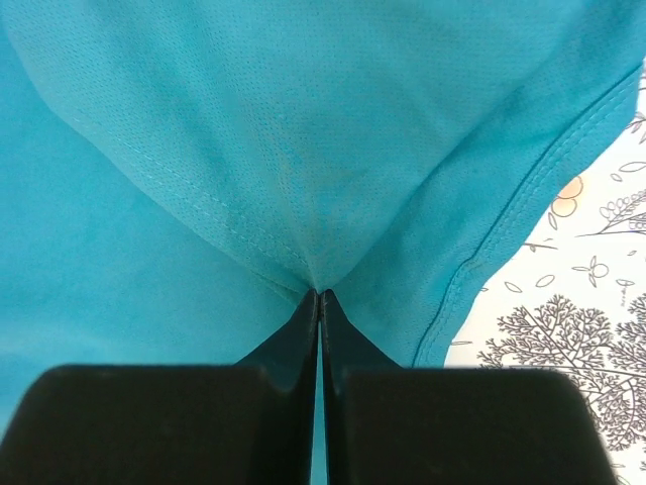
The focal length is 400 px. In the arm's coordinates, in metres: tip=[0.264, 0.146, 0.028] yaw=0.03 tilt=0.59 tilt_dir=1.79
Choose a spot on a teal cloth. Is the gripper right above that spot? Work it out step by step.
Teal cloth: at (214, 159)
Going straight down, the gripper lands at: (322, 289)
Offset right in the picture ≈ -0.040 m
Offset up in the picture ≈ 0.050 m
Picture right, in the arm's axes = (cos(yaw), sin(yaw)) = (cos(0.03), sin(0.03)) = (1.000, 0.030)
Picture up, in the arm's axes = (-sin(yaw), cos(yaw)) = (-0.030, 1.000)
Move = offset right × picture right + offset up × picture up = -0.040 × (1.000, 0.030) + 0.050 × (-0.030, 1.000) = (-0.042, 0.049) m
Target = tip + move = (0.264, 0.146) + (-0.042, 0.049) = (0.222, 0.195) m
Distance to move = √((-0.042)² + 0.049²) = 0.065 m
Lined up (within 0.02 m)? 0.065 ≥ 0.02, so no
